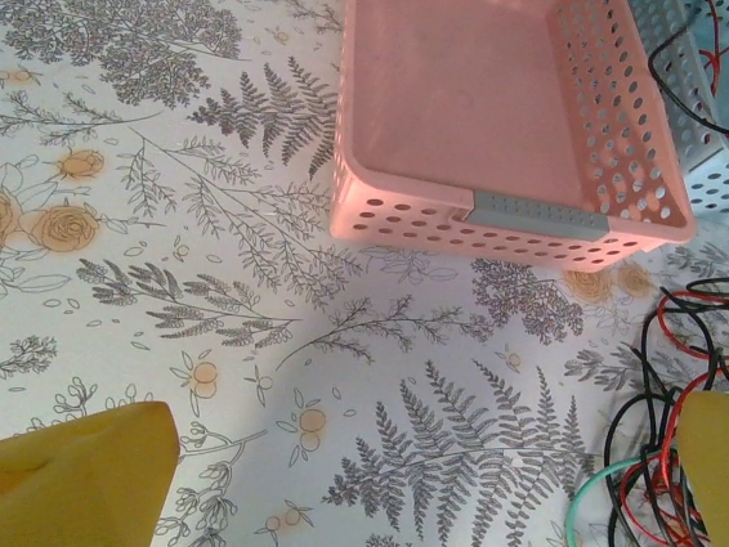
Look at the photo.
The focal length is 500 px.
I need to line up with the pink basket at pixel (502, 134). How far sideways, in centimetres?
6.3 centimetres to the right

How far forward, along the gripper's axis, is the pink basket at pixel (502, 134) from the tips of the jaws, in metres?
Roughly 0.311 metres

